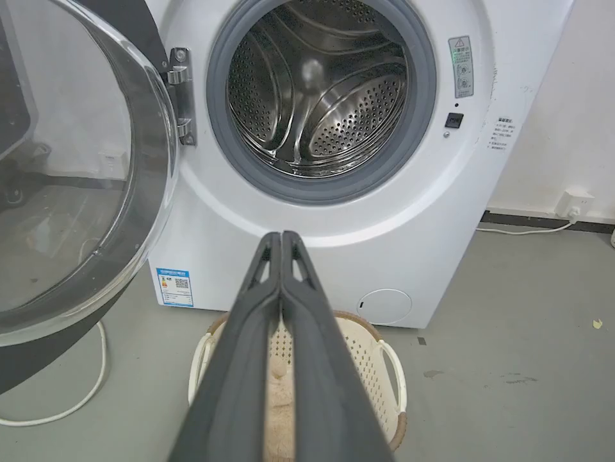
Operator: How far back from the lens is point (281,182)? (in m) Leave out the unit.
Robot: 0.551
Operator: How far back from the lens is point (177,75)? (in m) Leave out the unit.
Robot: 0.413
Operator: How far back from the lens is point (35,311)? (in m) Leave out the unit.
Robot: 0.251
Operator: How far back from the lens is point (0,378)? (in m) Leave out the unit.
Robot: 0.292
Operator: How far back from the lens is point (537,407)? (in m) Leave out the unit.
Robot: 0.628
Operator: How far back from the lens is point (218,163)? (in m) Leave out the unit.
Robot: 0.516
